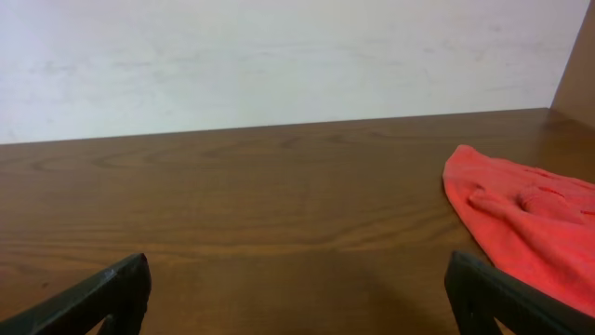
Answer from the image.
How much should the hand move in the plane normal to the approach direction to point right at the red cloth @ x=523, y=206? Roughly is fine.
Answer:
right: 276 mm, then down: 123 mm
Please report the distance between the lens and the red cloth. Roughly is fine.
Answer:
362 mm
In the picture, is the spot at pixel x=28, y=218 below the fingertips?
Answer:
no
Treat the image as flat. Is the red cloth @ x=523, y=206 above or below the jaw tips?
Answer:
above
